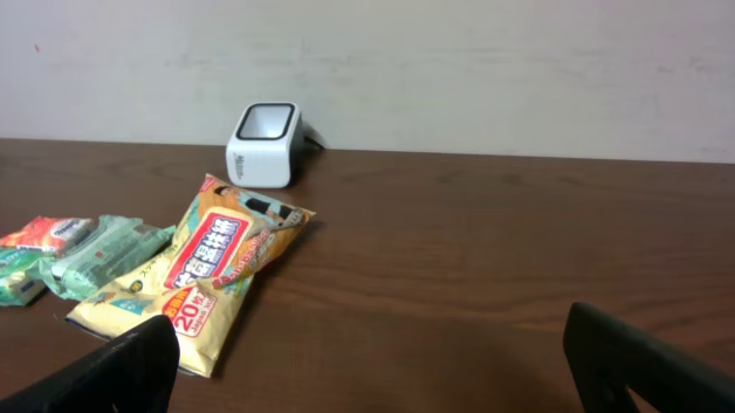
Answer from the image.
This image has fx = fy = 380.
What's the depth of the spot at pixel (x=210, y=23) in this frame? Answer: 55.7 cm.
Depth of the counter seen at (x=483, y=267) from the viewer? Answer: 36.5 cm.
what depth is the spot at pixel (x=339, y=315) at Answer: 32.0 cm.
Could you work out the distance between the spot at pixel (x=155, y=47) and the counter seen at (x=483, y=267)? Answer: 58.8 cm.
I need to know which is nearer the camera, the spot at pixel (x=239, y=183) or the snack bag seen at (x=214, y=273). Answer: The snack bag seen at (x=214, y=273).
